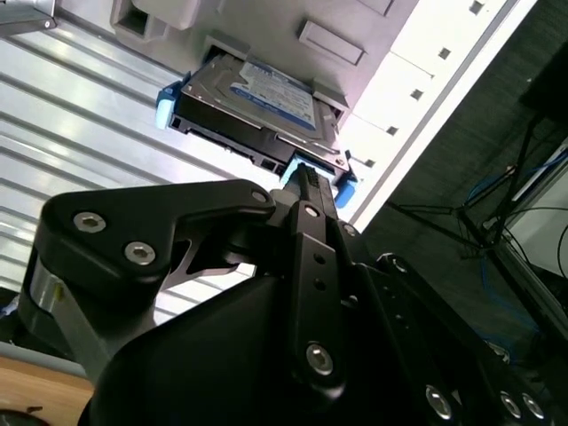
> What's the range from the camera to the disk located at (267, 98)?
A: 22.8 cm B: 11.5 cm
A
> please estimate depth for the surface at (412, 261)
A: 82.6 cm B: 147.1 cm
B
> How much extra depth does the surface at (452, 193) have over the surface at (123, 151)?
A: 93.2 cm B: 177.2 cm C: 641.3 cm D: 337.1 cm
A
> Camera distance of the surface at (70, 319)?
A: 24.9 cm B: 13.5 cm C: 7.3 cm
C
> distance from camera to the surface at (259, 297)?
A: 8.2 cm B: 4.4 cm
A
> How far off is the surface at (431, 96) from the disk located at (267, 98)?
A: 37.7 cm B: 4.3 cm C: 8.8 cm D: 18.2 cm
D
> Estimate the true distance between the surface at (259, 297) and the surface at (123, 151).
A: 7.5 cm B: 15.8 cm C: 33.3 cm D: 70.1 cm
C
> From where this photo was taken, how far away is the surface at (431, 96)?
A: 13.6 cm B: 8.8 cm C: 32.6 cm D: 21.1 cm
C
